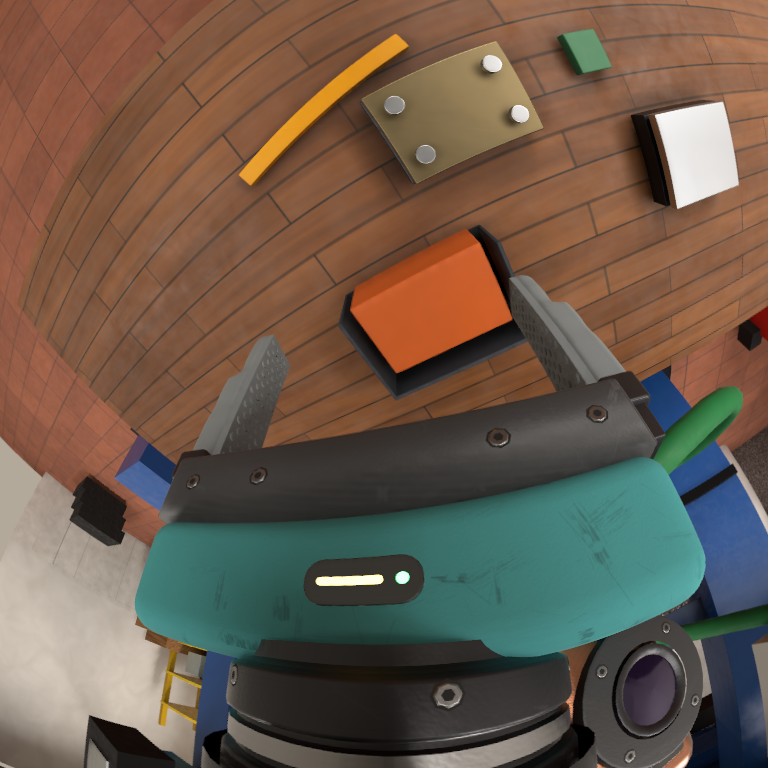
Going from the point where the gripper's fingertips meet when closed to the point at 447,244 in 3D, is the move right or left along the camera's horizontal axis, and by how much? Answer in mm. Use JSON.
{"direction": "right", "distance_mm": 68}

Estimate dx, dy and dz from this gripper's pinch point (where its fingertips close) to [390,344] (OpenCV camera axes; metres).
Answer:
(0.004, -0.018, 0.239)

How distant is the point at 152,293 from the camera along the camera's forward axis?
41.3cm

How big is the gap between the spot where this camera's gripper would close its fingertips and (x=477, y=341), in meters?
0.292

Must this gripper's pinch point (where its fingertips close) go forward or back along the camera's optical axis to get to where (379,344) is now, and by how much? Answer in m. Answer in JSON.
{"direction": "forward", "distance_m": 0.239}

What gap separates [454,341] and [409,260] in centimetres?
11.0

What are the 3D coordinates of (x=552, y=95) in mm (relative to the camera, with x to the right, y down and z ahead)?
(196, -335, 248)

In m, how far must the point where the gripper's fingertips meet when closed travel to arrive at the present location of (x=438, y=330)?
0.236

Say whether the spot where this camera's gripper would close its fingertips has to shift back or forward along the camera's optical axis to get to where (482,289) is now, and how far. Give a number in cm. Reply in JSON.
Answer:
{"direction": "forward", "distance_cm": 19.2}

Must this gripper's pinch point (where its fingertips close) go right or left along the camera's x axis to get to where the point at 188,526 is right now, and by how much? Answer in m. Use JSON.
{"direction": "left", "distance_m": 0.047}

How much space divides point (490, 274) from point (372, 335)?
15.0 centimetres

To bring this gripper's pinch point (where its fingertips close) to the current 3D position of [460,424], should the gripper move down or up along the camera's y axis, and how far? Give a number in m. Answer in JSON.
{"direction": "down", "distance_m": 0.036}

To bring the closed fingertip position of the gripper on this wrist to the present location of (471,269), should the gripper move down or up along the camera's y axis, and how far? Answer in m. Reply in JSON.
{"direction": "up", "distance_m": 0.092}

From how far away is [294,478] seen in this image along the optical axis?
0.212ft

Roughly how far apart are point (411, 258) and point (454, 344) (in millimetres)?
115

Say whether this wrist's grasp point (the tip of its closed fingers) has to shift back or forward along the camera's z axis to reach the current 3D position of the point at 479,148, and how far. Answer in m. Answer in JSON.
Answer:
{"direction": "forward", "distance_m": 0.121}

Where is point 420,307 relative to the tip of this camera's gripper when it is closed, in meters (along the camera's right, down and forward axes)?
(0.037, -0.056, 0.208)

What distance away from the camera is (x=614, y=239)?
1.170ft

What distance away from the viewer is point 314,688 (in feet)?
0.088

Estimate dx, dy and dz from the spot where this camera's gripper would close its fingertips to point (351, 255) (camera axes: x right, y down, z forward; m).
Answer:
(-0.044, -0.132, 0.243)
